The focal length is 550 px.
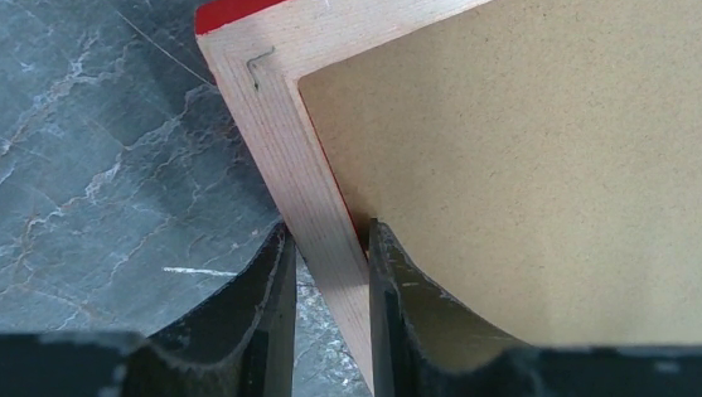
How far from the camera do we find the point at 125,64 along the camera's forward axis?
0.12 metres

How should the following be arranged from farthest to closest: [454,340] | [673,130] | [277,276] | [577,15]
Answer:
1. [673,130]
2. [577,15]
3. [277,276]
4. [454,340]

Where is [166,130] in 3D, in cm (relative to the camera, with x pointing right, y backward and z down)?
(-4.5, -13.2, -1.7)

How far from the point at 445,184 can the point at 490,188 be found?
0.01 meters

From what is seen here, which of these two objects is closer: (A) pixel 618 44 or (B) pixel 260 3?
(B) pixel 260 3

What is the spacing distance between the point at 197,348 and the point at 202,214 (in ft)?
0.27

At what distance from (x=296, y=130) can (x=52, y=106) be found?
0.06 metres

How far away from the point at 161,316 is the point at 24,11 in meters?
0.10

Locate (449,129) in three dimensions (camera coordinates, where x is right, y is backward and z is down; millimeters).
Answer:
(25, -141, -18)

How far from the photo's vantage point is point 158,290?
161 mm

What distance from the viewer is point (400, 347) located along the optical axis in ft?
0.24

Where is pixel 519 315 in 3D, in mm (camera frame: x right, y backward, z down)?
(60, -197, 41)

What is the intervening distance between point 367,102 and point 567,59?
2.06 inches

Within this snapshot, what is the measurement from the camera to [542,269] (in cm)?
18.4

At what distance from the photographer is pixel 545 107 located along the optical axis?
0.14 metres

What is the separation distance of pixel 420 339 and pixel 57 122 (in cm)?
9.9

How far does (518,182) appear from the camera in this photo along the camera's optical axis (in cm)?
15.8

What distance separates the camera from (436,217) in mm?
159

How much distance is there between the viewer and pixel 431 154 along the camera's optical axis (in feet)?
0.47

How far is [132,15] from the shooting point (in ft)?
0.38

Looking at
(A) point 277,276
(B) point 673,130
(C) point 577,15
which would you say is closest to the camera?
(A) point 277,276

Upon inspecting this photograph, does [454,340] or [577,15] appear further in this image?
[577,15]
